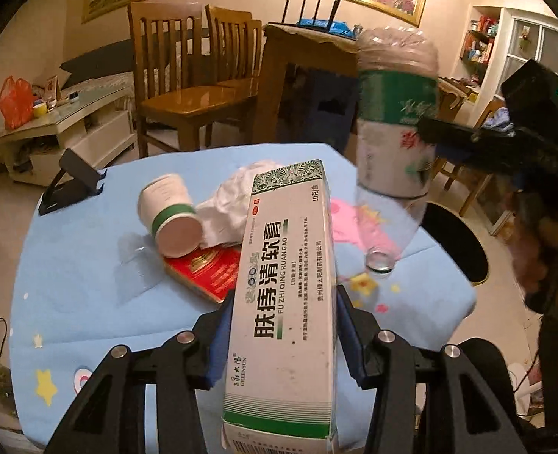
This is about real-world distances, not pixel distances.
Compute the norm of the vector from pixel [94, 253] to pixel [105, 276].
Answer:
~4.5cm
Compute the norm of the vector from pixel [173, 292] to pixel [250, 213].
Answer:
~13.6cm
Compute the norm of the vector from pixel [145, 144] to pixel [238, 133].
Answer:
~71.0cm
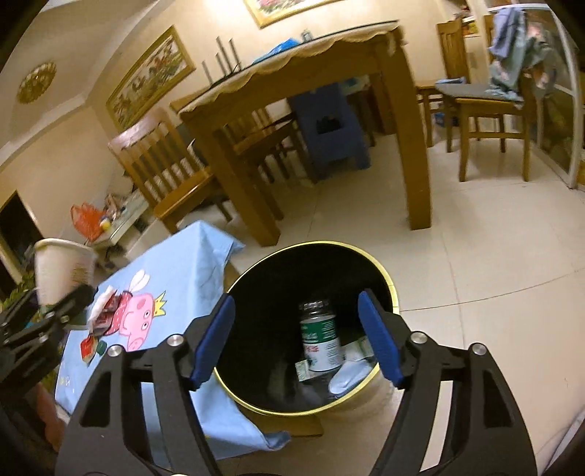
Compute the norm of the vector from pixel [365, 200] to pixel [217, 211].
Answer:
~116.7cm
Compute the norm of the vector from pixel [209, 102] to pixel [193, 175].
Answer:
~61.9cm
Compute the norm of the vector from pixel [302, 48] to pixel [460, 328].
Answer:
~95.0cm
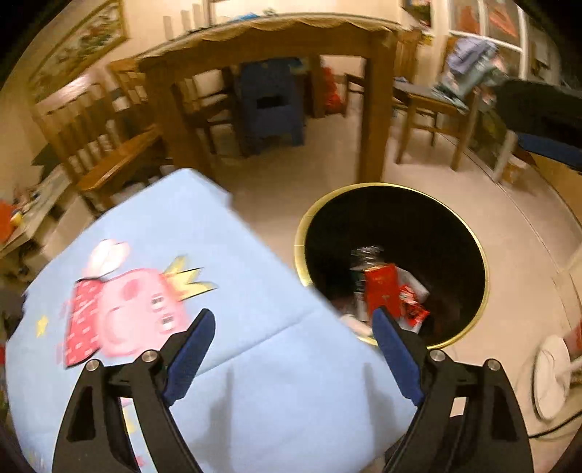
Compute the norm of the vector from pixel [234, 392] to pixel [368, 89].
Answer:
~83.5cm
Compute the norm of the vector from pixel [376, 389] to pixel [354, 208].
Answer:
~25.8cm
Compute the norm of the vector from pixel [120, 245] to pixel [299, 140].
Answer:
~134.5cm
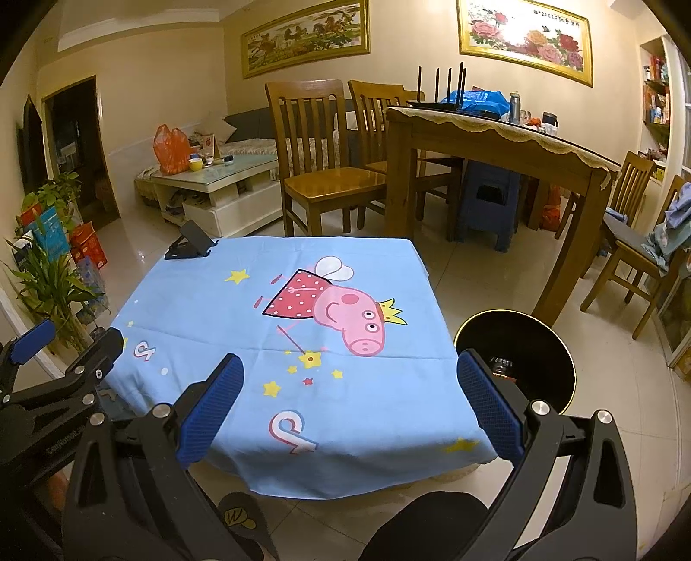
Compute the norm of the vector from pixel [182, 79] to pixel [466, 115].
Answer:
~363.8cm
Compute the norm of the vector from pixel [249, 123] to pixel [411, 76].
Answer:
~205.1cm
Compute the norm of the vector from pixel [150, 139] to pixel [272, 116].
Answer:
~262.1cm
